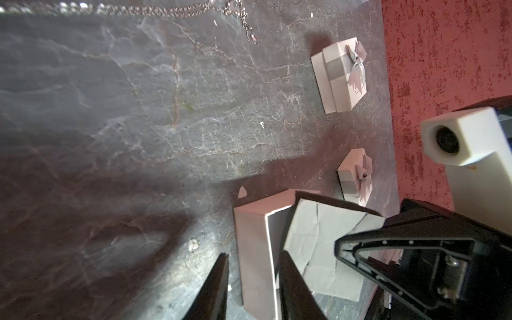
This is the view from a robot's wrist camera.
Operator: What direction, left or right, puts the gripper in line with the box @ (342, 87)?
A. right B. left
Robot: A. right
Operator: wrist cam says up or down from the gripper axis for the box @ (342, 87)?
A. down B. up
Robot: B. up
Operator: the depth at the box @ (342, 87)?
A. 10.3 centimetres B. 22.0 centimetres
Robot: B. 22.0 centimetres
